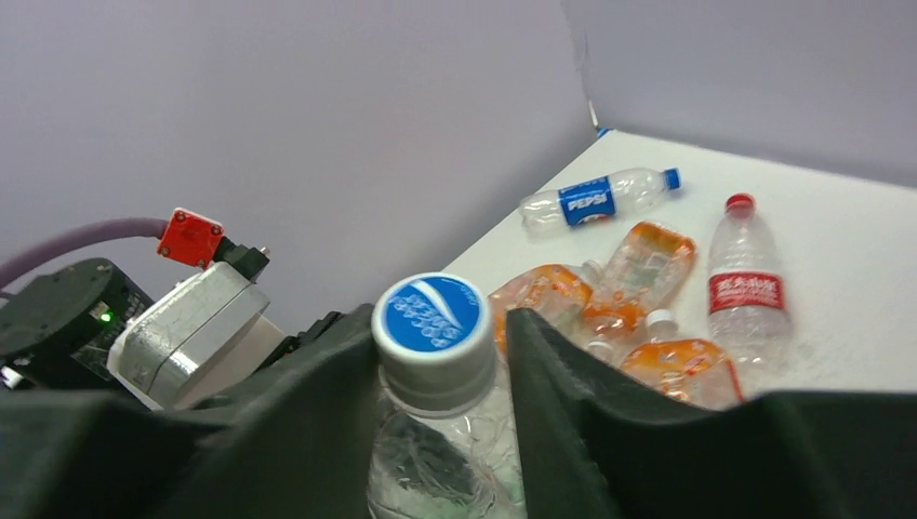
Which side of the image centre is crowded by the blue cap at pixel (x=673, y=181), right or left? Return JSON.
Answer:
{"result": "right"}
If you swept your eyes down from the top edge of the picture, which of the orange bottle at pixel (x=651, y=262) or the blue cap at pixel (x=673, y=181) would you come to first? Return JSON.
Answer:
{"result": "the blue cap"}
